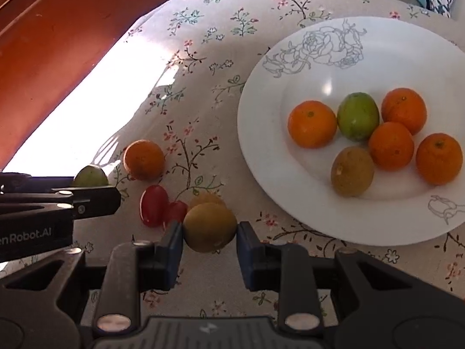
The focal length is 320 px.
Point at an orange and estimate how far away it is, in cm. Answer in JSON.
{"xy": [144, 160], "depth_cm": 23.8}
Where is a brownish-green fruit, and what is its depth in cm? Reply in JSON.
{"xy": [211, 227], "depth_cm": 13.7}
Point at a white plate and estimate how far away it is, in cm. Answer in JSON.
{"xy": [314, 194], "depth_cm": 18.9}
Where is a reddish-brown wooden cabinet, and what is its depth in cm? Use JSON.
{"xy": [40, 36], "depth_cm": 31.4}
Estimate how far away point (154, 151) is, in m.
0.241
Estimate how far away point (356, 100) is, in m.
0.191
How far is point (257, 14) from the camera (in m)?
0.323
